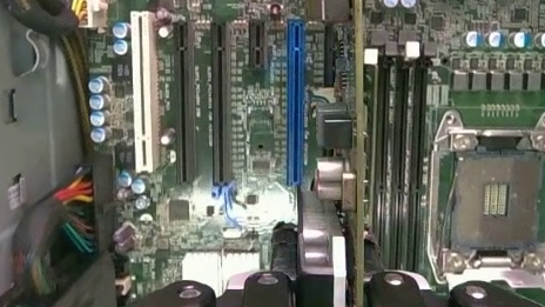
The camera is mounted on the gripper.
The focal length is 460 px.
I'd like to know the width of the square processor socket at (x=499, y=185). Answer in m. 0.049m
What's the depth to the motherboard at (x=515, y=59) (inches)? 10.1in
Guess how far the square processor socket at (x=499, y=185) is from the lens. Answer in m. 0.265m
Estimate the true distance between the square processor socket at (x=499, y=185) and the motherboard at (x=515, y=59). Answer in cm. 7.2cm
